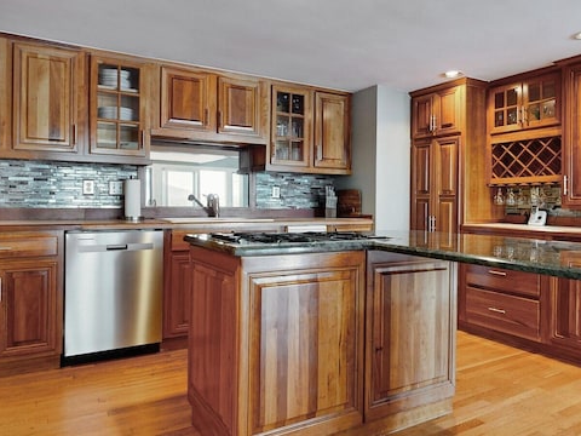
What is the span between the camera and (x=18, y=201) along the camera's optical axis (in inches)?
127

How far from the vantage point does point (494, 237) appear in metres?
2.25

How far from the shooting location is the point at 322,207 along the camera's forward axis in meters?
4.75

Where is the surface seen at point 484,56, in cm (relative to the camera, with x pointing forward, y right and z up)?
(348, 144, 120)

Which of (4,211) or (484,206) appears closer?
(4,211)

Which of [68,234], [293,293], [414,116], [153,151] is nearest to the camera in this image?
[293,293]

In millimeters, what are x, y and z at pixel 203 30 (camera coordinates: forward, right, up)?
(2953, -563, 1213)

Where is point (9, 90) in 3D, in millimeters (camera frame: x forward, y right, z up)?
(2971, -1871, 849)

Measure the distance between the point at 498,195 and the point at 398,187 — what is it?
0.88 metres

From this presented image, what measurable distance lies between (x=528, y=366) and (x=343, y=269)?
1934mm

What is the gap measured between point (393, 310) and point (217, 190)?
2380 millimetres

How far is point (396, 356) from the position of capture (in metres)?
2.12

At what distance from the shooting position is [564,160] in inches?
140

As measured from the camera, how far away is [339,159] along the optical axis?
4.47m

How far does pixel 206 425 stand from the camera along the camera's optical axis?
1977mm

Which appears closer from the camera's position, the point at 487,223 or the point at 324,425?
the point at 324,425

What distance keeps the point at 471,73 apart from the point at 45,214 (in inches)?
141

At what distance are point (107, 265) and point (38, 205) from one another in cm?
83

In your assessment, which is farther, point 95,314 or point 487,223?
point 487,223

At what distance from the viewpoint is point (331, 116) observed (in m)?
4.41

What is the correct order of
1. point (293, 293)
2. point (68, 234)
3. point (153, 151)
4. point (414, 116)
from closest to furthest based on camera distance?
1. point (293, 293)
2. point (68, 234)
3. point (153, 151)
4. point (414, 116)

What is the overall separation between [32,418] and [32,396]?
306 mm

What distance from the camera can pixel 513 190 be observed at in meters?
4.25
